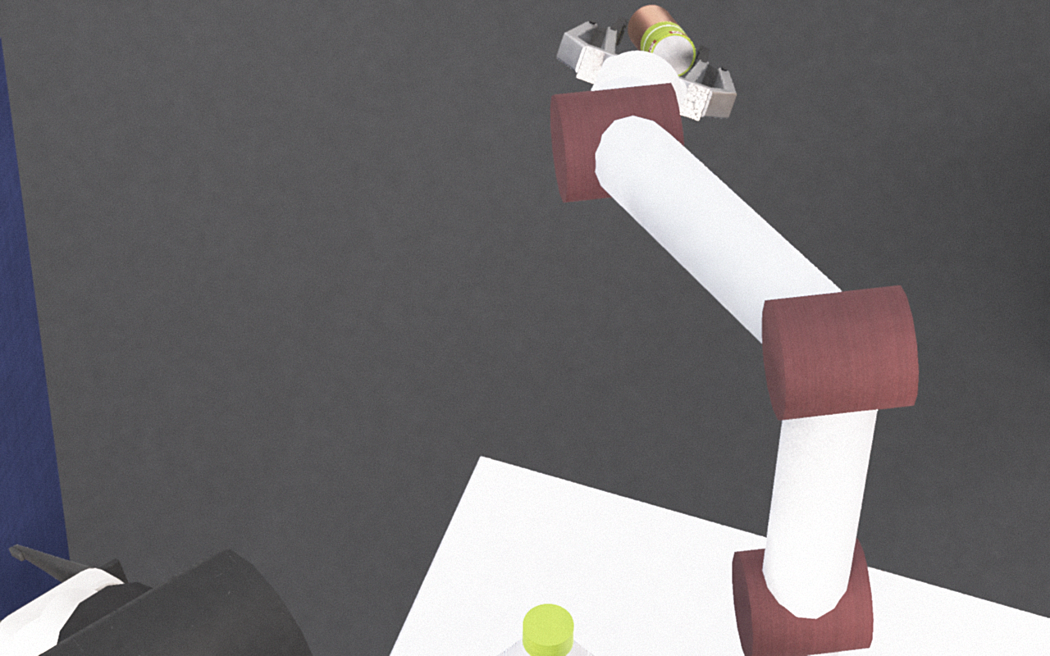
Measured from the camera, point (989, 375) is 381 centimetres away.
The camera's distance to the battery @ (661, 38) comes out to 276 centimetres.
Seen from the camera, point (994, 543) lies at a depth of 369 centimetres.
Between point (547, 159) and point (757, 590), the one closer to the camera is point (757, 590).
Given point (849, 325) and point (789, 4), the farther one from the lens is point (789, 4).
